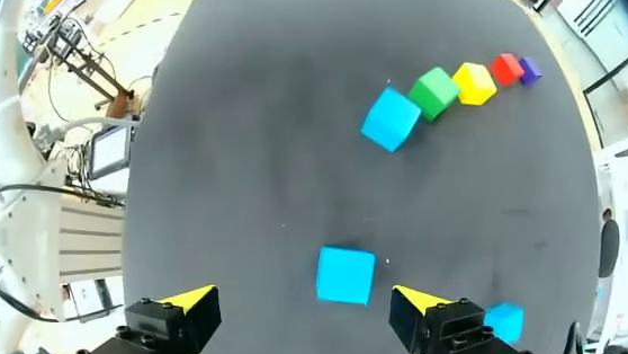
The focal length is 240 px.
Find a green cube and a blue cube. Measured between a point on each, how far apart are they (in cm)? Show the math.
Green cube: pixel (434, 90), depth ≈ 14.8 cm
Blue cube: pixel (344, 275), depth ≈ 12.9 cm
Offset in the image plane ≈ 14.6 cm
Depth offset = 14.8 − 12.9 = 1.9 cm
Total distance = √(offset in the image plane² + depth offset²) = √(14.6² + 1.9²) = 14.7 cm
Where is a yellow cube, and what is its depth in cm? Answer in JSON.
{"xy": [472, 78], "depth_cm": 15.3}
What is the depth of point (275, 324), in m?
0.152
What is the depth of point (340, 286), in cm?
12.8
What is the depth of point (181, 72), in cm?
18.2
